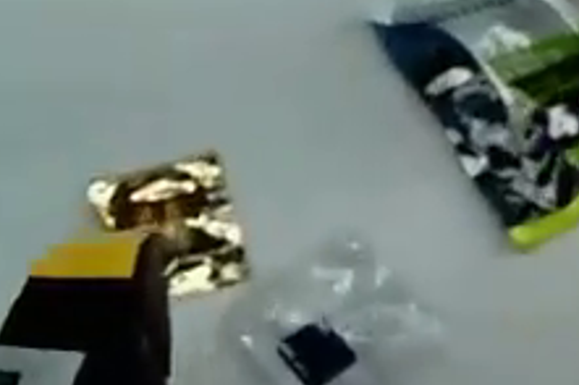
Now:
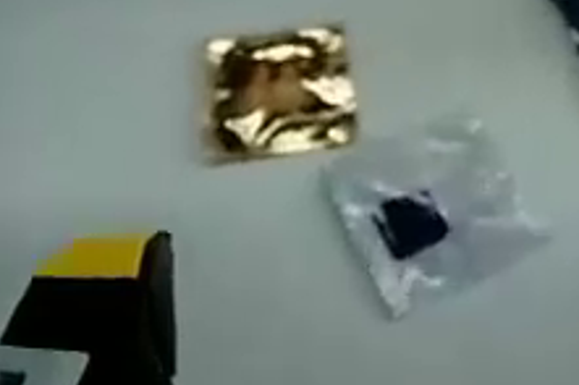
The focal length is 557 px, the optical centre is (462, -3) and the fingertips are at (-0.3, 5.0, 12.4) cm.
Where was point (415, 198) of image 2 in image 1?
[317, 326]
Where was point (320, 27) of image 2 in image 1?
[196, 159]
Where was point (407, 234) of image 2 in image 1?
[316, 364]
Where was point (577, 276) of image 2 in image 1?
[489, 381]
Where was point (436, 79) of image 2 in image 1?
[318, 201]
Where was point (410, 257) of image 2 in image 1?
out of view
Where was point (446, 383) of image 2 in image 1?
out of view
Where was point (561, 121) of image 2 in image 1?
[449, 227]
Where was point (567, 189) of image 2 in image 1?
[465, 297]
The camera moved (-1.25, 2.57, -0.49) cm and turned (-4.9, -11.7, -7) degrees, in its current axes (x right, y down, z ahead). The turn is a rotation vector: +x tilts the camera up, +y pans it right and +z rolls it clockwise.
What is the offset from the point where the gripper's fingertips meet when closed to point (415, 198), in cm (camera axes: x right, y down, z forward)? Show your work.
Same point in image 1: (317, 326)
Lens distortion: too large to triangulate
Depth by eye ≈ 19.2 cm
Right of the camera ≈ -1.7 cm
Down from the camera ≈ 7.3 cm
From the fingertips = (right, down, depth) - fingertips = (-1.7, 7.3, 19.2) - (-0.3, 5.0, 12.4) = (-1.4, 2.3, 6.8) cm
If I closed now, would that point be between the fingertips? no
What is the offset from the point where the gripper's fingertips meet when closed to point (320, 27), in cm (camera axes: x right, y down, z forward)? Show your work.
Same point in image 1: (196, 159)
Lens distortion: too large to triangulate
Depth by eye ≈ 24.5 cm
Right of the camera ≈ -6.4 cm
Down from the camera ≈ 1.4 cm
From the fingertips = (right, down, depth) - fingertips = (-6.4, 1.4, 24.5) - (-0.3, 5.0, 12.4) = (-6.1, -3.6, 12.1) cm
If I closed now, would that point be between the fingertips? no
